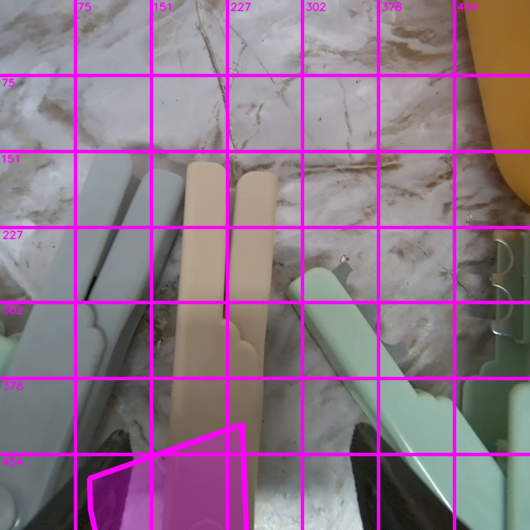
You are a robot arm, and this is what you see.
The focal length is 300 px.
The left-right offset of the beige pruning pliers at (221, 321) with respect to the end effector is 0.2 inches to the left.
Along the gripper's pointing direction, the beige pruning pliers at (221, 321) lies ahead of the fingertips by 1.0 inches.
